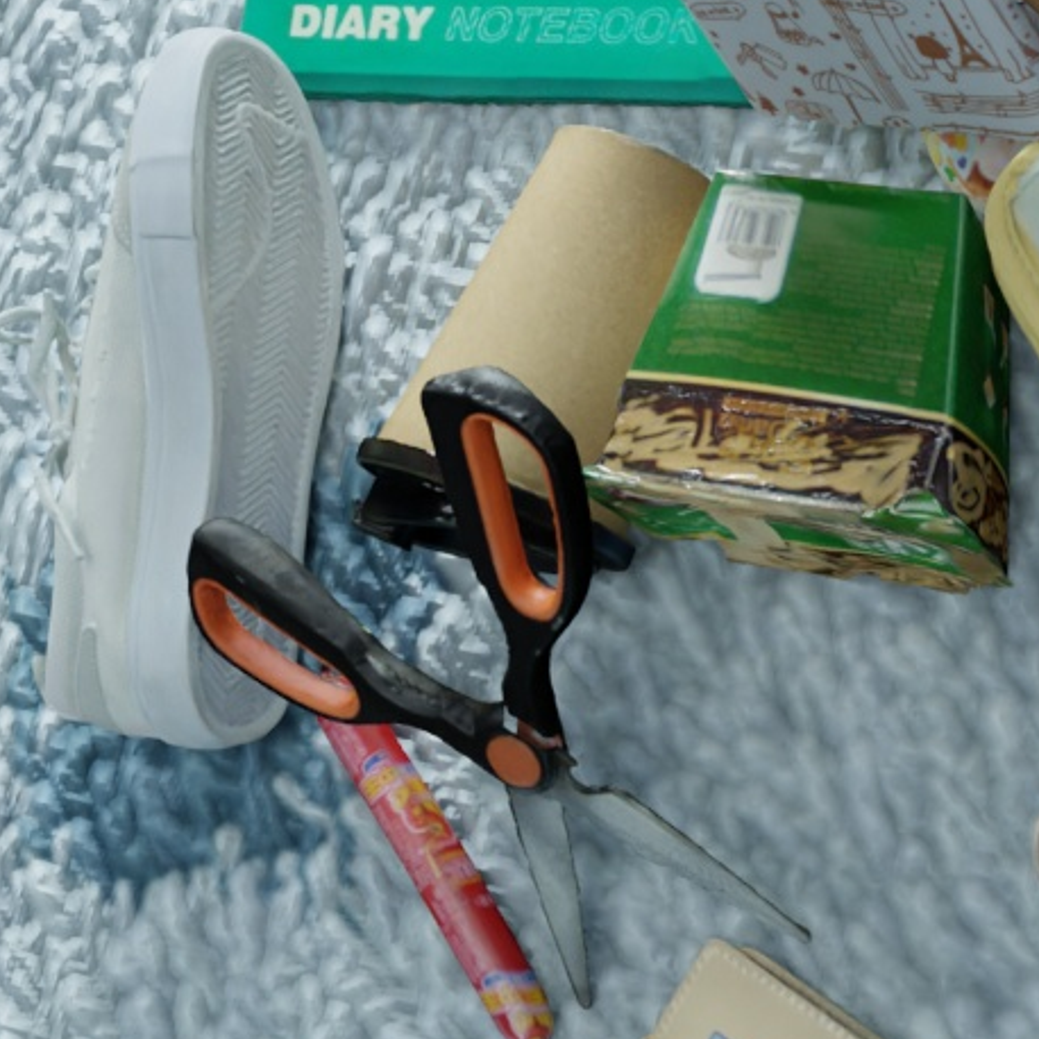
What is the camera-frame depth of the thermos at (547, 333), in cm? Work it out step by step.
Opposite edges: (657, 146), (406, 547)
Physical span parallel to the image plane ≈ 15.2 cm
Span in the image = sqrt((657 - 406)^2 + (547 - 146)^2) = 473 px
Focal length ≈ 2080 px
Distance = focal length * physical span / span in the image = 2080 * 15.2 / 473 = 66.8 cm
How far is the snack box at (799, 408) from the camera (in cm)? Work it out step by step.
Opposite edges: (588, 467), (1008, 467)
Physical span parallel to the image plane ≈ 12.6 cm
Span in the image = 1008 - 588 = 420 px
Distance = focal length * physical span / span in the image = 2080 * 12.6 / 420 = 62.4 cm
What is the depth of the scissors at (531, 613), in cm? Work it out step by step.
Opposite edges: (486, 366), (749, 909)
Physical span parallel to the image plane ≈ 18.0 cm
Span in the image = sqrt((749 - 486)^2 + (909 - 366)^2) = 603 px
Distance = focal length * physical span / span in the image = 2080 * 18.0 / 603 = 62.1 cm
